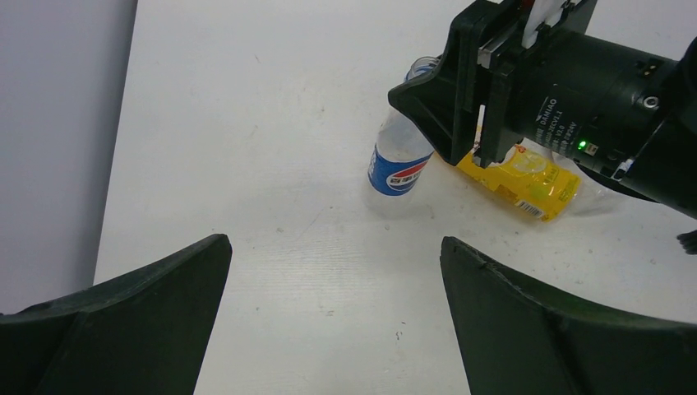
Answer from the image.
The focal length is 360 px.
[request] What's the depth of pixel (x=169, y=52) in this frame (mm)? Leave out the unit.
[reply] 536
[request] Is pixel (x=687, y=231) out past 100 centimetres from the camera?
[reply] No
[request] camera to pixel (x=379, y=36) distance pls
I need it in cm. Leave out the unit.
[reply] 54.9
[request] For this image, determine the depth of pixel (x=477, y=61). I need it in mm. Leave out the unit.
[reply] 163
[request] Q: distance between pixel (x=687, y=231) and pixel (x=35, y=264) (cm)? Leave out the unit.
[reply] 76.2
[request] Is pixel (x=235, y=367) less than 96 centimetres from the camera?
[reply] Yes
